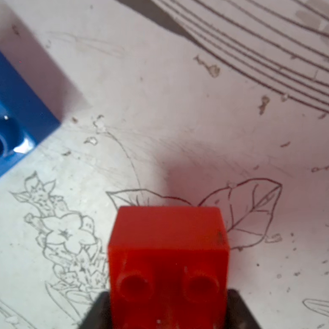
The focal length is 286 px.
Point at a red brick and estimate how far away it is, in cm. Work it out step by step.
Position in the image: (166, 292)
Edges: (111, 305), (225, 305)
Size in pixels = 225 − 111 = 114 px
Actual size ≈ 3.2 cm
Distance from the camera = focal length × actual size / size in pixels = 286 × 3.2 / 114 = 8.0 cm
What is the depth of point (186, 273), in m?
0.07
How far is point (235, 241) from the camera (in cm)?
11.7
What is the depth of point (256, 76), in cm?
9.6
